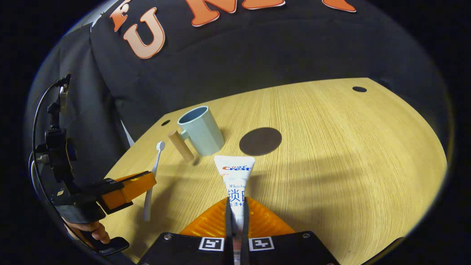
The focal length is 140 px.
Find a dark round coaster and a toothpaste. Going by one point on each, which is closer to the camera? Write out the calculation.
Dark round coaster: pixel (260, 141), depth ≈ 30.7 cm
Toothpaste: pixel (234, 165), depth ≈ 16.6 cm
Comparison: 16.6 < 30.7
Closer to the camera: toothpaste
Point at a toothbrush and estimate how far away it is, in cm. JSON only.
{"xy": [146, 206], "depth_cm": 18.5}
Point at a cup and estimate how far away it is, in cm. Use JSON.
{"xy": [198, 125], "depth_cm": 27.8}
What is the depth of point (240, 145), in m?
0.317
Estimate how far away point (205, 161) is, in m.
0.313
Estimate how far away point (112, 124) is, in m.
0.653
